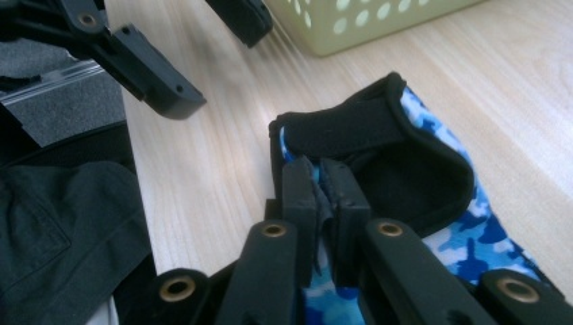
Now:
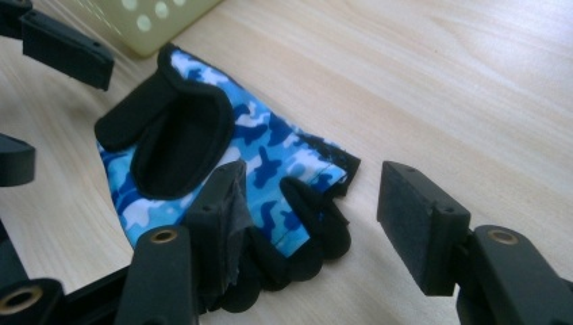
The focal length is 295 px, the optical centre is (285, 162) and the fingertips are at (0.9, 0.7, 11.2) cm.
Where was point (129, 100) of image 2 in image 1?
[336, 114]
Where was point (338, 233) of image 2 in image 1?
out of view
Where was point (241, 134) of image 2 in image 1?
[463, 220]
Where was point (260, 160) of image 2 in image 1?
[465, 253]
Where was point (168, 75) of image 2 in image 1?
[395, 110]
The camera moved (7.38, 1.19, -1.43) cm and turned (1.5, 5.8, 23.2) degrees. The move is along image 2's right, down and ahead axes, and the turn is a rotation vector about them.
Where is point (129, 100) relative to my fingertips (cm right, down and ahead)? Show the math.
Match in image 1: (336, 114)
Lens distortion: small
Without the rotation = (336, 114) rotated by (-1.5, -5.8, -23.2) degrees = (285, 112)
Parallax in x = 285 − 129 = 156 px
Pixels from centre = 285 − 285 = 0 px
Depth = (focal length × move right − pixels from centre × move ahead) / parallax = (295 × 7.38 − 0 × (-1.43)) / 156 = (2177.1 − 0) / 156 = 2177.1 / 156 = 14.0 cm
Right of the camera = (x − centre x) × depth / focal length = (129 − 285) × 14.0 / 295 = -7.4 cm
Down from the camera = (y − centre y) × depth / focal length = (100 − 162) × 14.0 / 295 = -2.9 cm
Offset = (right, down, depth) − fingertips = (-7.4, -2.9, 14.0) − (0.9, 0.7, 11.2) = (-8.3, -3.6, 2.8) cm
Is that point where the fingertips would close? no
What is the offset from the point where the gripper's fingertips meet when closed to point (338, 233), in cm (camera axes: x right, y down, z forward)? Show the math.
Match in image 1: out of view, so can't triangulate
Estimated depth ≈ 12.0 cm
Right of the camera = (x − centre x) × depth / focal length = (338 − 285) × 12.0 / 295 = 2.2 cm
Down from the camera = (y − centre y) × depth / focal length = (233 − 162) × 12.0 / 295 = 2.9 cm
Offset = (right, down, depth) − fingertips = (2.2, 2.9, 12.0) − (0.9, 0.7, 11.2) = (1.3, 2.2, 0.8) cm
Is that point where the fingertips would close? no
